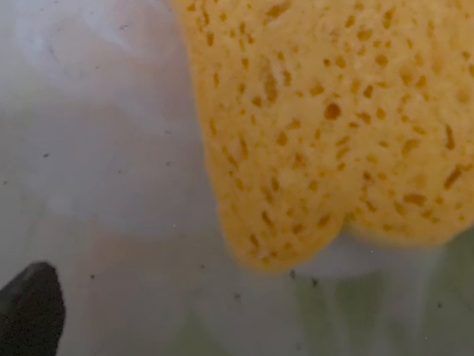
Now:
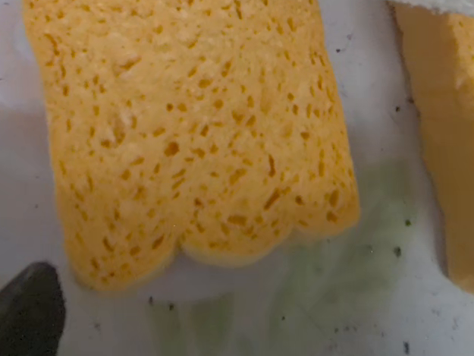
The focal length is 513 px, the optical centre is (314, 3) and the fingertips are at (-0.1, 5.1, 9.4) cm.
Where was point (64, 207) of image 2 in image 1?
[217, 173]
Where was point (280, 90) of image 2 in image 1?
[453, 47]
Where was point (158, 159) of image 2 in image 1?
[318, 123]
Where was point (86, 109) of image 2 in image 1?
[234, 62]
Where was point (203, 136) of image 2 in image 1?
[367, 98]
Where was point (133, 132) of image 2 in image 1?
[288, 90]
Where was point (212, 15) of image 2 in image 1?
out of view
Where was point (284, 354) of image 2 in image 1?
[442, 345]
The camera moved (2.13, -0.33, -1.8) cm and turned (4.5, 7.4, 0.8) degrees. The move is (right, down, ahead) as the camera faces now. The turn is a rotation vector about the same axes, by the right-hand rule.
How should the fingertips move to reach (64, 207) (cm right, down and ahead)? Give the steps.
Same point in image 1: (217, 173)
Lens distortion: small
With the camera's turn undone = (217, 173) rotated by (-4.5, -7.4, -0.8) degrees = (145, 228)
Shift in x = 145 - 64 = 81 px
Pixels from centre = 145 - 314 = -169 px
Depth = (focal length * move right - pixels from centre * move ahead) / shift = (513 * 2.13 - (-169) * (-1.8)) / 81 = (1092.69 - 304.2) / 81 = 788.49 / 81 = 9.7 cm
Right of the camera: about -4.7 cm
Down from the camera: about 3.6 cm
Offset = (right, down, depth) - fingertips = (-4.7, 3.6, 9.7) - (-0.1, 5.1, 9.4) = (-4.6, -1.5, 0.3) cm
Would the fingertips close on that exact spot? maybe
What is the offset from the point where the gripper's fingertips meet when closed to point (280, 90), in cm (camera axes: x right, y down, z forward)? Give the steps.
Same point in image 1: (453, 47)
Lens distortion: small
With the camera's turn undone = (453, 47) rotated by (-4.5, -7.4, -0.8) degrees = (386, 85)
Shift in x = 386 - 280 = 106 px
Pixels from centre = 386 - 314 = 72 px
Depth = (focal length * move right - pixels from centre * move ahead) / shift = (513 * 2.13 - 72 * (-1.8)) / 106 = (1092.69 - (-129.6)) / 106 = 1222.29 / 106 = 11.5 cm
Right of the camera: about -0.7 cm
Down from the camera: about 1.8 cm
Offset = (right, down, depth) - fingertips = (-0.7, 1.8, 11.5) - (-0.1, 5.1, 9.4) = (-0.6, -3.3, 2.1) cm
Would the fingertips close on that exact spot? no
